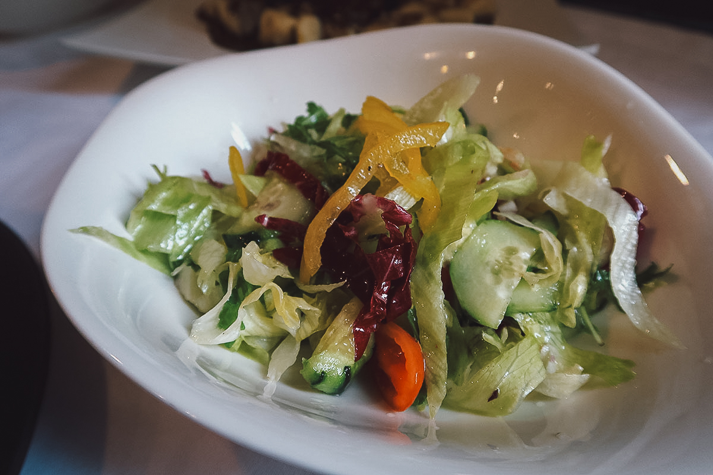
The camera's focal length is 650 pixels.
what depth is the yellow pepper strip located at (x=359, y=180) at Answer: 0.210 m
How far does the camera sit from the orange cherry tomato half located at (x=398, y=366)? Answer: 0.195 m
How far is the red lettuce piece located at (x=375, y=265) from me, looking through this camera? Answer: 0.204 m
